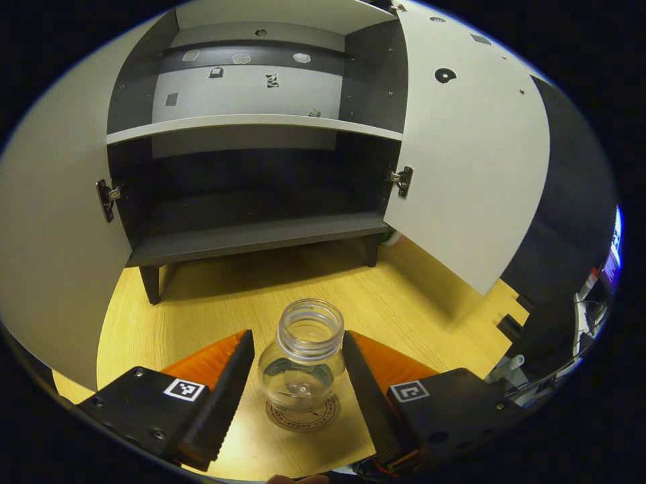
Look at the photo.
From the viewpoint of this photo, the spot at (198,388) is 0.059m away.
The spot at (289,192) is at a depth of 0.445m.
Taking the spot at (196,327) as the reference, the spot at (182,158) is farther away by 0.123m.
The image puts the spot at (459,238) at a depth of 0.251m.
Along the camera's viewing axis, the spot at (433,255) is 0.292m out.
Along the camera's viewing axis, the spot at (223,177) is 0.456m out.
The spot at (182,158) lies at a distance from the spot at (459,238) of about 0.570m.
